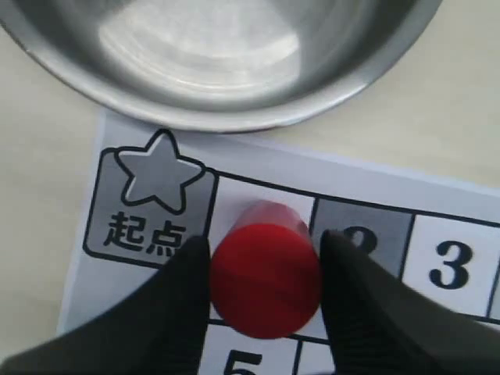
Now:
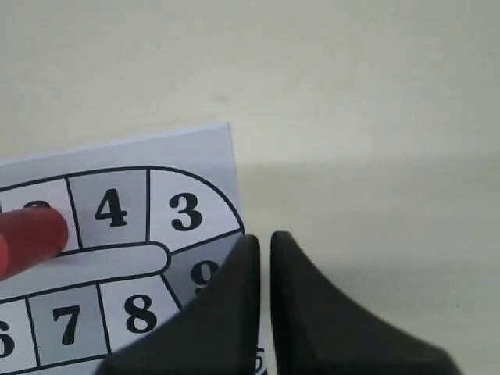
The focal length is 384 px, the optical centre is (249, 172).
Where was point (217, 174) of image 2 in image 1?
out of view
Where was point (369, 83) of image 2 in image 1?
out of view
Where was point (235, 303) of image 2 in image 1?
on the gripper
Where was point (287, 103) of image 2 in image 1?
out of view
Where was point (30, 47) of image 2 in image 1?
out of view
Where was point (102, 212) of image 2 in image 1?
out of view
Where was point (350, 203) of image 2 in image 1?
out of view
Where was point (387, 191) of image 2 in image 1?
out of view
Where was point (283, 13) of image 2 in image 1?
out of view
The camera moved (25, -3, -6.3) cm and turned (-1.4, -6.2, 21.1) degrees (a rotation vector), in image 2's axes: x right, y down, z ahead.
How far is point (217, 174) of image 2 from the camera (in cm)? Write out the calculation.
Same point in image 1: out of view, so can't triangulate
Depth by eye ≈ 23.0 cm
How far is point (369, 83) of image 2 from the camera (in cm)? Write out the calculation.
Same point in image 1: out of view, so can't triangulate
Depth by eye ≈ 22.5 cm
